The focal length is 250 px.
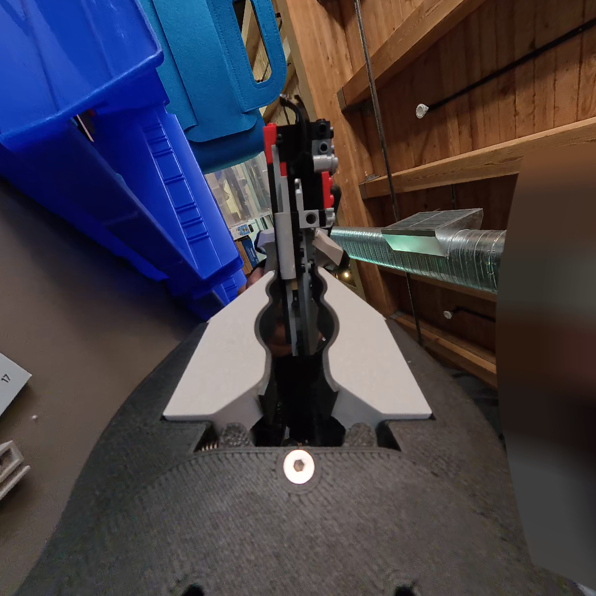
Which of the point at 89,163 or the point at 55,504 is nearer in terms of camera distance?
the point at 55,504

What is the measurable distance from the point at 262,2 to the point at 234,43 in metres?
0.073

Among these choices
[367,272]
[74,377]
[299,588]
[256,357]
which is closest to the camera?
[299,588]

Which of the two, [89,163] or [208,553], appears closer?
[208,553]

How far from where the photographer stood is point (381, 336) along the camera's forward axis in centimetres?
8.8

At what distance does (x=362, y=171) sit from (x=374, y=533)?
4.450 metres

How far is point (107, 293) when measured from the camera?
183 mm

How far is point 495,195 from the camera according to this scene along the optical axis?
95.20 inches

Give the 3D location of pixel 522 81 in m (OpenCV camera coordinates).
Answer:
(1.709, -1.653, 1.906)

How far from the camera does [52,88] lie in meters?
0.110

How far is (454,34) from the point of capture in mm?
2179

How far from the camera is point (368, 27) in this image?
2904 millimetres

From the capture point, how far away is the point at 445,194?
291.1 cm

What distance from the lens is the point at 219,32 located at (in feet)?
1.378

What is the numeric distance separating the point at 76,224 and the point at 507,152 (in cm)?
271.1

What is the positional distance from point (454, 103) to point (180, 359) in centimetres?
338.2

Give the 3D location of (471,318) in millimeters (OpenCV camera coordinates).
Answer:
(2301, 265, 3313)

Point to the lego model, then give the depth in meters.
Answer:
[298,206], 0.125 meters
